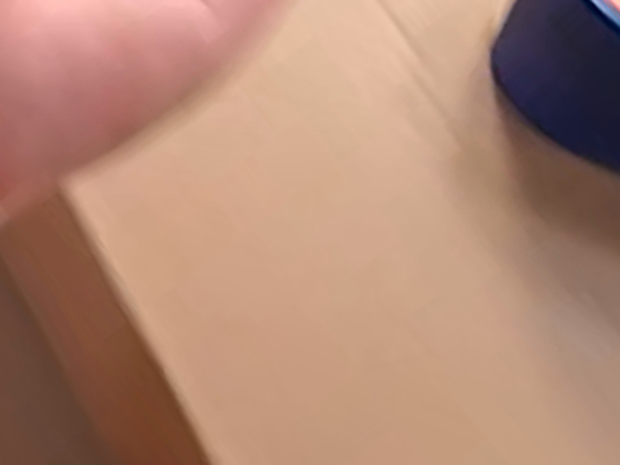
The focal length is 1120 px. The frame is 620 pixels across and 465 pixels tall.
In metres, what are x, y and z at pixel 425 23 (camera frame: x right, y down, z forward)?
(0.044, -0.082, 0.448)

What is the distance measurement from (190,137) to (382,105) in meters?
0.077

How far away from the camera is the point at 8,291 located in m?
0.555

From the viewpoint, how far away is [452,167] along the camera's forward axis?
17.71 inches

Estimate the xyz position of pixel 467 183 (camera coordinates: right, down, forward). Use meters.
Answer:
(0.059, -0.019, 0.450)

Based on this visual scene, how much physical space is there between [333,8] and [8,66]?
0.242 m

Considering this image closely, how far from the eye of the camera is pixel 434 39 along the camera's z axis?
448 millimetres

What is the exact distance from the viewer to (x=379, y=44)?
446mm

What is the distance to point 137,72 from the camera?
0.228 m

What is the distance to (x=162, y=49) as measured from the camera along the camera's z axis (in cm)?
22.9

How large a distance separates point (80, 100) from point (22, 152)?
0.053 ft

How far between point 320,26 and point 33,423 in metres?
0.254

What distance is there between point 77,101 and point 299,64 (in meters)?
0.229

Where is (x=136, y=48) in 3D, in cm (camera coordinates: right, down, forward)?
(-3.6, -3.8, 22.6)

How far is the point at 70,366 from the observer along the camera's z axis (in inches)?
22.09

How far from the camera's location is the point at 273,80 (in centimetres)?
44.5

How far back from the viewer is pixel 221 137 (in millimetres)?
448
